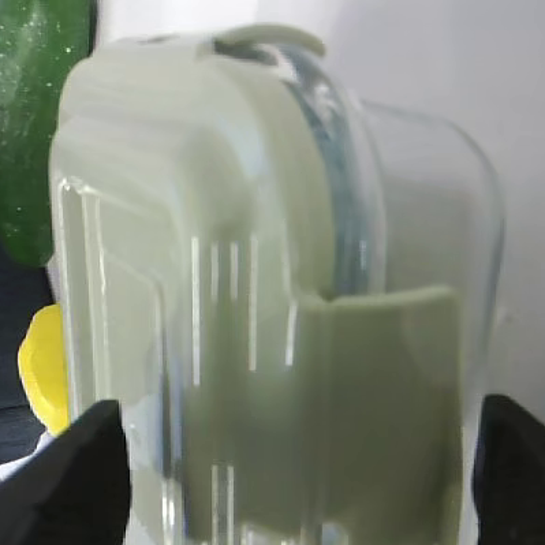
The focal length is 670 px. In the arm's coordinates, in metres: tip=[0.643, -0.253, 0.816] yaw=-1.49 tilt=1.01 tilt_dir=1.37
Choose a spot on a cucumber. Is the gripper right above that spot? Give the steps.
Cucumber: at (34, 40)
Spot straight below the gripper: (296, 443)
Error right in the picture ≈ -0.202 m
Error up in the picture ≈ 0.100 m
Picture right, in the arm's axes = (cos(yaw), sin(yaw)) = (cos(-1.49), sin(-1.49)) = (0.081, -0.997)
Picture up, in the arm's axes = (-sin(yaw), cos(yaw)) = (0.997, 0.081)
Move = error right * picture right + error up * picture up = -0.202 * (0.081, -0.997) + 0.100 * (0.997, 0.081) = (0.083, 0.209) m
Goal = tip + move = (0.643, -0.253) + (0.083, 0.209) = (0.726, -0.044) m
Distance to move = sqrt(0.083^2 + 0.209^2) = 0.225 m
Lined up (within 0.02 m)? 0.225 >= 0.02, so no
